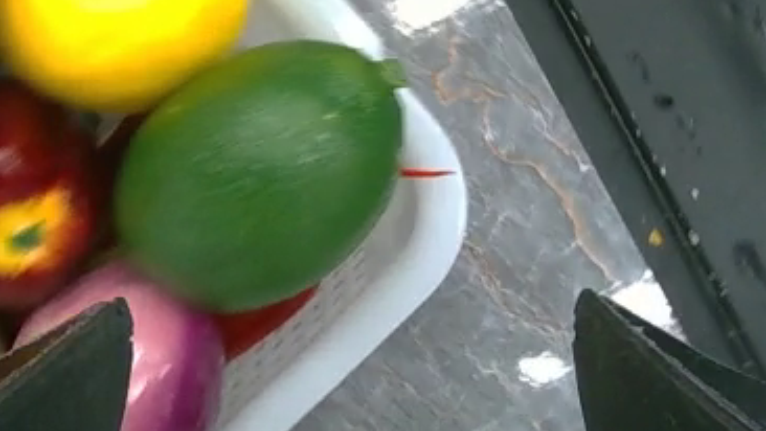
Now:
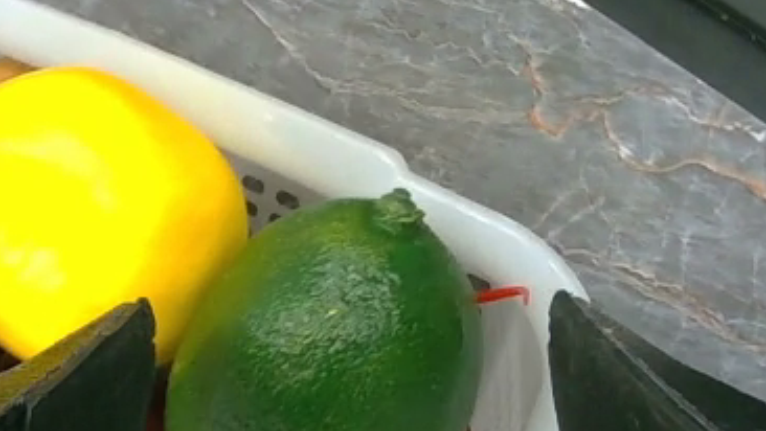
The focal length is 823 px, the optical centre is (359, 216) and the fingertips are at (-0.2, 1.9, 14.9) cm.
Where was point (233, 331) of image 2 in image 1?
[230, 103]
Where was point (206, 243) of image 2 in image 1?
[219, 34]
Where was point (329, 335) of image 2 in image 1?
[313, 134]
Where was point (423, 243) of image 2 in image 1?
[395, 106]
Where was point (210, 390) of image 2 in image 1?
[190, 139]
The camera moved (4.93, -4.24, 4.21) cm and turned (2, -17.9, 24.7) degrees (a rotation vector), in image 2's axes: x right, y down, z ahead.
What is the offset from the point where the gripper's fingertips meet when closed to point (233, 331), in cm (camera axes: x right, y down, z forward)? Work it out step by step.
Same point in image 1: (230, 103)
Lens distortion: small
With the camera's turn undone = (230, 103) rotated by (-2, 17.9, -24.7) degrees = (452, 141)
Disparity in x = 452 - 233 = 219 px
Pixels from centre = 452 - 359 = 93 px
Depth = (focal length · move right - pixels from centre · move ahead) / disparity = (823 · 4.93 - 93 · 4.21) / 219 = (4057.39 - 391.53) / 219 = 3665.86 / 219 = 16.7 cm
Right of the camera = (x - centre x) · depth / focal length = (233 - 359) · 16.7 / 823 = -2.6 cm
Down from the camera = (y - centre y) · depth / focal length = (331 - 216) · 16.7 / 823 = 2.3 cm
From the fingertips = (right, down, depth) - fingertips = (-2.6, 2.3, 16.7) - (-0.2, 1.9, 14.9) = (-2.4, 0.4, 1.8) cm
Would closing now pinch that exact spot? maybe
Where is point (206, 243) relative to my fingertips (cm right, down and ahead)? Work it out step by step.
Same point in image 1: (219, 34)
Lens distortion: small
With the camera's turn undone = (219, 34) rotated by (-2, 17.9, -24.7) degrees = (414, 85)
Disparity in x = 414 - 206 = 208 px
Pixels from centre = 414 - 359 = 55 px
Depth = (focal length · move right - pixels from centre · move ahead) / disparity = (823 · 4.93 - 55 · 4.21) / 208 = (4057.39 - 231.55) / 208 = 3825.84 / 208 = 18.4 cm
Right of the camera = (x - centre x) · depth / focal length = (206 - 359) · 18.4 / 823 = -3.4 cm
Down from the camera = (y - centre y) · depth / focal length = (243 - 216) · 18.4 / 823 = 0.6 cm
From the fingertips = (right, down, depth) - fingertips = (-3.4, 0.6, 18.4) - (-0.2, 1.9, 14.9) = (-3.2, -1.3, 3.5) cm
Would closing now pinch that exact spot? no
